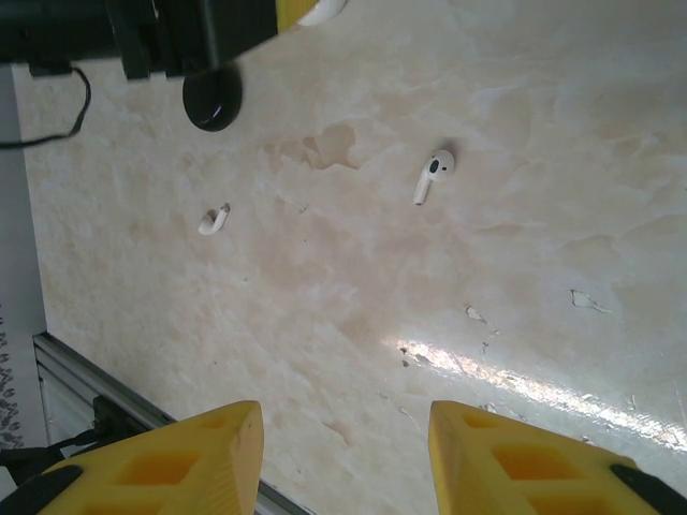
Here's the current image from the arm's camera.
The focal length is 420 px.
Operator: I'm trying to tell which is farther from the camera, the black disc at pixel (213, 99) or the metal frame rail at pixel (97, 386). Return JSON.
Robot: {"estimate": "metal frame rail"}
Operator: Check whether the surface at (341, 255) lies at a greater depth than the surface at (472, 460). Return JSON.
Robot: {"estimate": true}
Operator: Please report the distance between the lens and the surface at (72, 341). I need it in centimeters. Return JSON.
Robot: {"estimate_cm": 56.5}
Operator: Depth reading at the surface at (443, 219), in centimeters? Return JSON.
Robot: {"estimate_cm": 22.3}
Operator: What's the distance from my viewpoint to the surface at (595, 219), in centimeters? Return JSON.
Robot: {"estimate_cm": 18.2}
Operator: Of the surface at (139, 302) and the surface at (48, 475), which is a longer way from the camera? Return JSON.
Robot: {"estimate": "surface at (139, 302)"}
